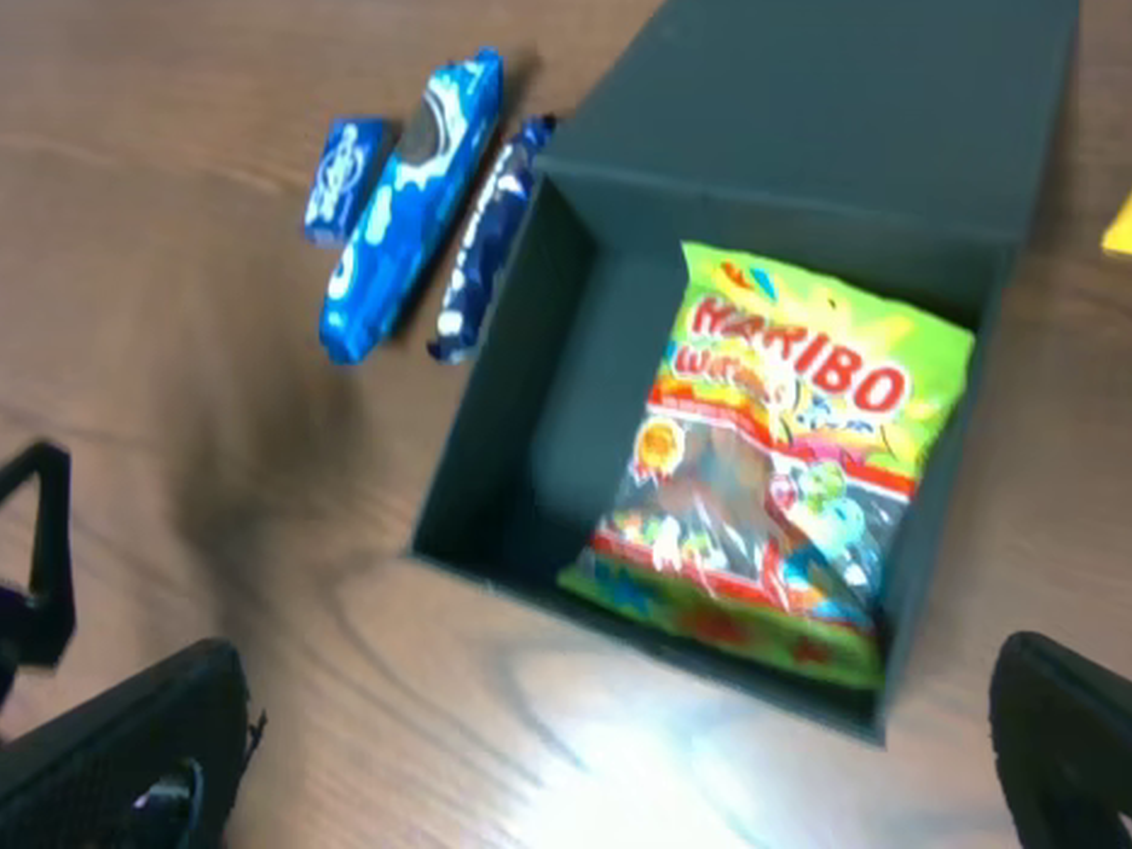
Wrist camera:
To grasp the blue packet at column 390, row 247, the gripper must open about forty-two millimetres.
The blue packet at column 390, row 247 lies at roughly four hundred twenty-four millimetres from the camera.
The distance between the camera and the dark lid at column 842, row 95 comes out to three hundred forty-six millimetres.
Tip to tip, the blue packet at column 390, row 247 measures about one hundred eighty-nine millimetres.
